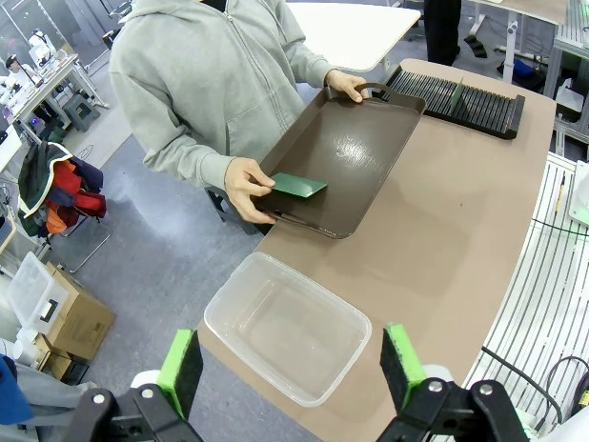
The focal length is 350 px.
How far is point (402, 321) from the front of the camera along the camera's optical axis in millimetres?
687

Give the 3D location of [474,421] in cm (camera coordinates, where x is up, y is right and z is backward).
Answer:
(-6.4, 5.8, -8.7)

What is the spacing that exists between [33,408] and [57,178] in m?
1.466

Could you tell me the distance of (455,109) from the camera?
0.940 m

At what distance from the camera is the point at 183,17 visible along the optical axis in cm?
61.2

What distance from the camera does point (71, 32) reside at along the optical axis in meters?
4.540

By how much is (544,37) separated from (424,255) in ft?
10.724

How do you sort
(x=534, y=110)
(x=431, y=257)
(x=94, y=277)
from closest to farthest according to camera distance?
(x=431, y=257)
(x=534, y=110)
(x=94, y=277)

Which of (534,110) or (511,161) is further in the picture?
(534,110)

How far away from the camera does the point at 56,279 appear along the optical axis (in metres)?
1.803

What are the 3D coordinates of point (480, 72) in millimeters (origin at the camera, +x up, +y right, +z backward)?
(1193, 1491, -2296)

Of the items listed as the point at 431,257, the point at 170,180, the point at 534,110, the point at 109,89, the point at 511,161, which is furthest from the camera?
the point at 109,89

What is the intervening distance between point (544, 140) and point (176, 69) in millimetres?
1002

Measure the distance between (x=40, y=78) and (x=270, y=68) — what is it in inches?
149.49

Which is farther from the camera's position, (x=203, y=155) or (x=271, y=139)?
(x=271, y=139)

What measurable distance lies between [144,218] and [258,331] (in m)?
1.981

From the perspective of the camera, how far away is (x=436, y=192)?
830 mm

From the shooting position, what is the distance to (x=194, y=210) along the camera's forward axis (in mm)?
2298

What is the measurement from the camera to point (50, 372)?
1.623m

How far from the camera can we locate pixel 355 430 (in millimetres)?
589

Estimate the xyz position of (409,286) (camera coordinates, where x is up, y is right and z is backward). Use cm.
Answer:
(-14.4, 25.5, -72.5)

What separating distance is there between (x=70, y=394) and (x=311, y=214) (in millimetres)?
1829
